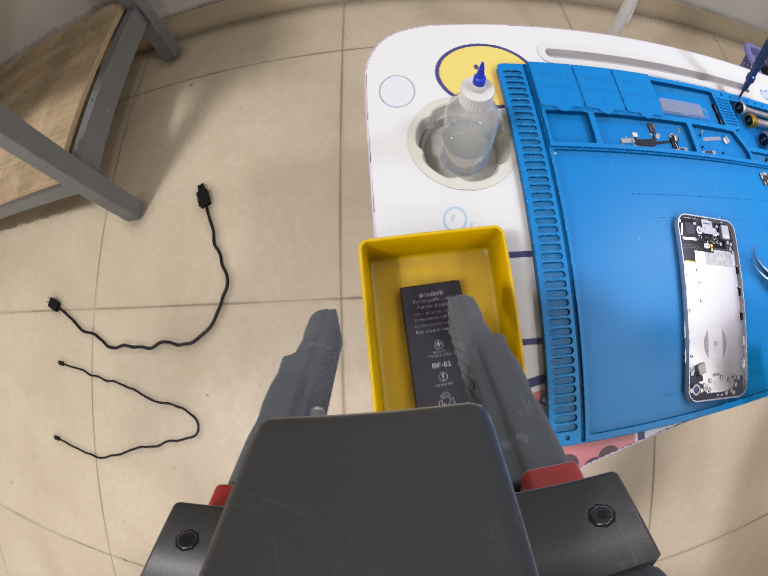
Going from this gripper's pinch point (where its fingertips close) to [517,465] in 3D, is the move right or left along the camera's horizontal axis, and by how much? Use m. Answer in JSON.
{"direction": "right", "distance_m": 0.024}

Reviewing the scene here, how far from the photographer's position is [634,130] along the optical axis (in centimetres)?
26.7

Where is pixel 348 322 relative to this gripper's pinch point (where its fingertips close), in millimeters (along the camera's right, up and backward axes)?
(-68, -48, -538)

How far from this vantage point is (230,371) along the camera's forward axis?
2.311 feet

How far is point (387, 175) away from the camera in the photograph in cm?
27.5

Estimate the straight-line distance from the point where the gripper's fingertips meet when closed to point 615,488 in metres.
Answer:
0.123

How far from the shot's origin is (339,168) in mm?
767

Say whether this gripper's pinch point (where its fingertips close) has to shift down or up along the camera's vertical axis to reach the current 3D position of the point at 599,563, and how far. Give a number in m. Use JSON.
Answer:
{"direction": "down", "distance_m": 0.025}

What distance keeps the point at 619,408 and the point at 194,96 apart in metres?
1.055

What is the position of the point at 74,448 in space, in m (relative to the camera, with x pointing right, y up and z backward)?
(-0.744, -0.386, -0.694)

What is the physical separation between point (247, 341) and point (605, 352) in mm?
629

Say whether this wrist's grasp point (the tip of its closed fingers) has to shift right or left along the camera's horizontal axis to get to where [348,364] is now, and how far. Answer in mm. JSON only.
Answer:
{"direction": "left", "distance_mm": 67}

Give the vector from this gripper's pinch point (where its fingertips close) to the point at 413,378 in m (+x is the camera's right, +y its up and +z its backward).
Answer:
(0.014, -0.042, -0.071)

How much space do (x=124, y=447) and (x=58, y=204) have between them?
0.689 meters

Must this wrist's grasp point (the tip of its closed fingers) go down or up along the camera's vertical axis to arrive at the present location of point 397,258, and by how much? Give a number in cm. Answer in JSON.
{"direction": "up", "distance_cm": 3.3}

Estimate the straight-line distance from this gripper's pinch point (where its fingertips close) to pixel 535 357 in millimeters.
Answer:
125

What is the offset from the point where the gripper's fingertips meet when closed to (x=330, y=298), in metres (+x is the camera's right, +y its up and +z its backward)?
(-0.102, -0.005, -0.549)

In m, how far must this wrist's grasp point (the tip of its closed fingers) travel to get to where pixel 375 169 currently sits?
0.147

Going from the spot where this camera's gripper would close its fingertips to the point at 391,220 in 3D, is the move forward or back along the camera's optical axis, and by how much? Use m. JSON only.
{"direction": "forward", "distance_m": 0.100}

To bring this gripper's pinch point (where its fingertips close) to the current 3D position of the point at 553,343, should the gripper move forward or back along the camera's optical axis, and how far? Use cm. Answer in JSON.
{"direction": "forward", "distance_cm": 7.2}
